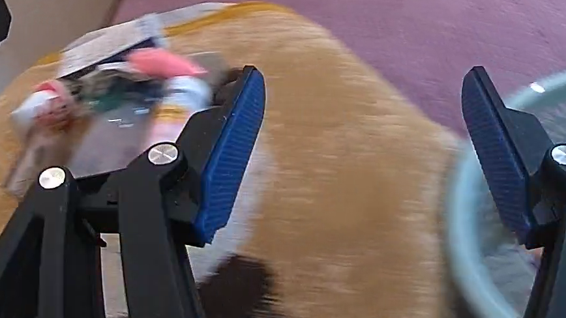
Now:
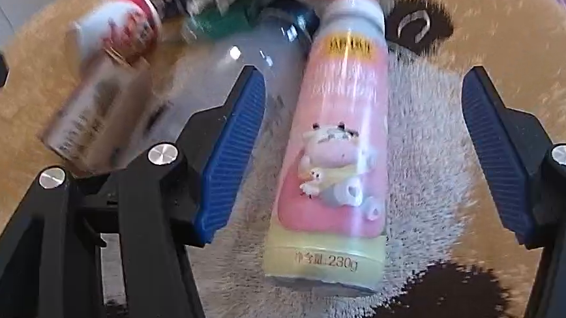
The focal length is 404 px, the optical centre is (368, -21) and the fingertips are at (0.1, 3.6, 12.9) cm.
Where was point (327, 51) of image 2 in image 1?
[160, 119]
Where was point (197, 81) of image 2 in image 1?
[95, 144]
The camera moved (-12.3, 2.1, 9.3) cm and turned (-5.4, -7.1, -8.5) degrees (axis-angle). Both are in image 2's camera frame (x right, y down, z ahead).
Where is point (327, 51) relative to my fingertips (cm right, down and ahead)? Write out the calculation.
In image 1: (160, 119)
Lens distortion: too large to triangulate
Depth ~ 21.4 cm
Right of the camera = (x - centre x) * depth / focal length = (327 - 368) * 21.4 / 404 = -2.2 cm
Down from the camera = (y - centre y) * depth / focal length = (51 - (-21)) * 21.4 / 404 = 3.8 cm
Offset = (right, down, depth) - fingertips = (-2.2, 3.8, 21.4) - (0.1, 3.6, 12.9) = (-2.3, 0.2, 8.5) cm
Is that point where the fingertips would close? no
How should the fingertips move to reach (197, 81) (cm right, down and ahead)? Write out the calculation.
In image 1: (95, 144)
Lens distortion: too large to triangulate
Depth ~ 19.8 cm
Right of the camera ~ -9.1 cm
Down from the camera ~ 5.4 cm
Offset = (right, down, depth) - fingertips = (-9.1, 5.4, 19.8) - (0.1, 3.6, 12.9) = (-9.2, 1.8, 6.9) cm
Is that point where the fingertips would close? no
